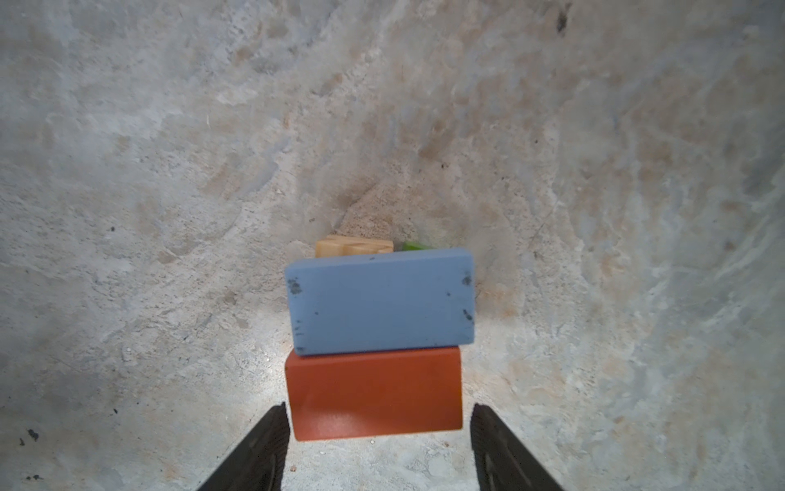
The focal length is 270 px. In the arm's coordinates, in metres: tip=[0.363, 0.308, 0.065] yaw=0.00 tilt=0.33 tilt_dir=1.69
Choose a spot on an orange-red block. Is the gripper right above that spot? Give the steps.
Orange-red block: at (373, 392)
Spot straight below the gripper: (375, 417)
Error right in the image: about 0.000 m
Error up in the image: about 0.009 m
Image right, in the arm's axes = (cos(yaw), sin(yaw)) = (cos(0.00), sin(0.00)) = (1.000, 0.000)
Image up, in the arm's axes = (-sin(yaw), cos(yaw)) = (0.000, 1.000)
Move = error right * image right + error up * image up = 0.000 * (1.000, 0.000) + 0.009 * (0.000, 1.000) = (0.000, 0.009) m
Target = tip + move = (0.363, 0.308) + (0.000, 0.009) = (0.363, 0.317) m
Distance to move = sqrt(0.000^2 + 0.009^2) = 0.009 m
Lined up (within 0.02 m)? 0.009 < 0.02, so yes
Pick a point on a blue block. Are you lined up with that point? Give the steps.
Blue block: at (380, 305)
Spot straight below the gripper: (375, 417)
Error right in the image: about 0.002 m
Error up in the image: about 0.038 m
Image right, in the arm's axes = (cos(yaw), sin(yaw)) = (cos(0.00), sin(0.00)) = (1.000, 0.000)
Image up, in the arm's axes = (-sin(yaw), cos(yaw)) = (0.000, 1.000)
Move = error right * image right + error up * image up = 0.002 * (1.000, 0.000) + 0.038 * (0.000, 1.000) = (0.002, 0.038) m
Target = tip + move = (0.363, 0.308) + (0.002, 0.038) = (0.365, 0.346) m
Distance to move = sqrt(0.002^2 + 0.038^2) = 0.038 m
Lined up (within 0.02 m)? 0.038 >= 0.02, so no
